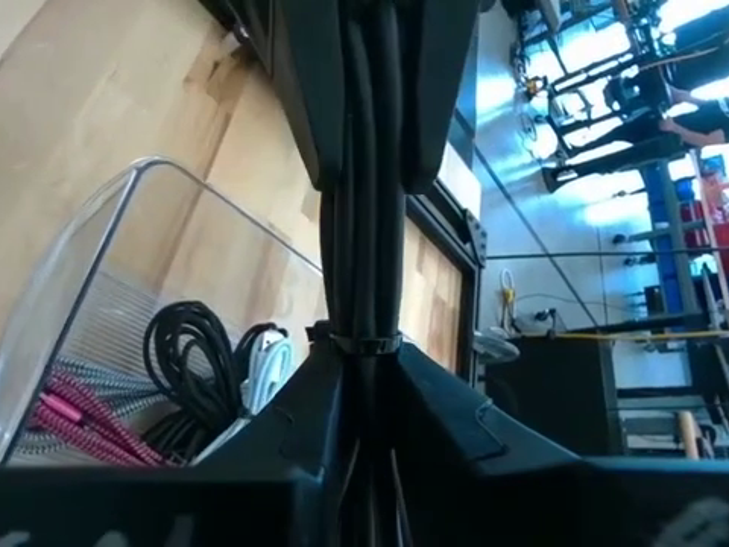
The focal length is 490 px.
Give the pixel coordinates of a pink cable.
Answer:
(81, 418)

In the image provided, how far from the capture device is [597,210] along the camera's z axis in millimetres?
4503

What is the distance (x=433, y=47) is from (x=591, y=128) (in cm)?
451.5

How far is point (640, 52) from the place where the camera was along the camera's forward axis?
389.2 cm

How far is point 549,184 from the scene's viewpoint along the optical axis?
4.27 m

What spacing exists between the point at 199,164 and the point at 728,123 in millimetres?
4226

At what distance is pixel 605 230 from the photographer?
4.37m

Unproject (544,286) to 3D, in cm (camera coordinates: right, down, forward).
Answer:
(128.8, 9.4, 368.2)

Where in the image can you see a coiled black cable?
(190, 357)

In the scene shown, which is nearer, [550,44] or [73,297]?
[73,297]

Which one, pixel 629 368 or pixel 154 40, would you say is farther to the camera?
pixel 629 368

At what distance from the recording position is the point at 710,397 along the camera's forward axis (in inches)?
94.68

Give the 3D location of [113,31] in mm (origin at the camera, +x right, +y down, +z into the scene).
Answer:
(-164, -158, 307)

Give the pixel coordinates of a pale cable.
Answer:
[271,365]

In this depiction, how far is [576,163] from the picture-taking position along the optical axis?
4.18 metres

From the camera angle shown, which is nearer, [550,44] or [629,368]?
[629,368]

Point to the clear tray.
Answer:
(66,289)

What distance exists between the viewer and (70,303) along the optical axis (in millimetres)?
253

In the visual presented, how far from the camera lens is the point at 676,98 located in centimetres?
374.1

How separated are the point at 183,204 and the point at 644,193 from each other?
4.54 metres

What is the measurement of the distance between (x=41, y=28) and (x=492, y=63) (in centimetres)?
387.7
